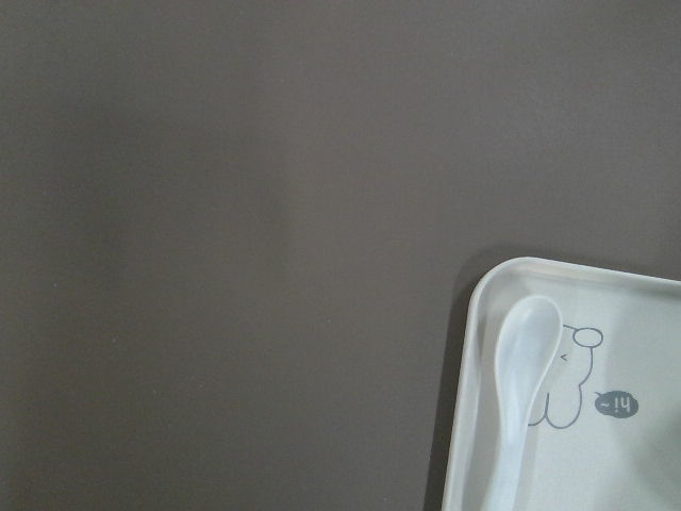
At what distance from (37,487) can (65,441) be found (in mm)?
29

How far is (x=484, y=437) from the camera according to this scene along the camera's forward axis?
0.947ft

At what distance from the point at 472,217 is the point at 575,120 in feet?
0.297

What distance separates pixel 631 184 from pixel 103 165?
31.8cm

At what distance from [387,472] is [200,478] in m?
0.107

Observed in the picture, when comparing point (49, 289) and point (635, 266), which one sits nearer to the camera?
point (49, 289)

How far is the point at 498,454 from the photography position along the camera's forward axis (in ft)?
0.907

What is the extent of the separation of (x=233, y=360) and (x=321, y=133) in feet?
0.465

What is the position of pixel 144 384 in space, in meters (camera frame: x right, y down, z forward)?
(-0.110, 0.071, 0.278)

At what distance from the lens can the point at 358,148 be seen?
29.5cm

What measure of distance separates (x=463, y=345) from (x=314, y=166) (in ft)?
0.445

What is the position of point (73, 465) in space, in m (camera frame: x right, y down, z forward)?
(-0.148, 0.115, 0.273)

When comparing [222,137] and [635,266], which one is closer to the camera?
[222,137]

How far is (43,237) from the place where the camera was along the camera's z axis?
27.6 centimetres

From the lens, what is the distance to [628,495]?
30.0 cm

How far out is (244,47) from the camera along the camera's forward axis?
0.953ft

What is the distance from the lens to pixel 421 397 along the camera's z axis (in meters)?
0.292

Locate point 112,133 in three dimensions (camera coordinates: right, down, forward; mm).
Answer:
(-130, -71, 282)

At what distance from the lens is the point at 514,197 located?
30.2 cm

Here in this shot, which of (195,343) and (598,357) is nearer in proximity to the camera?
(195,343)

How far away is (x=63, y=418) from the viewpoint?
0.273 metres
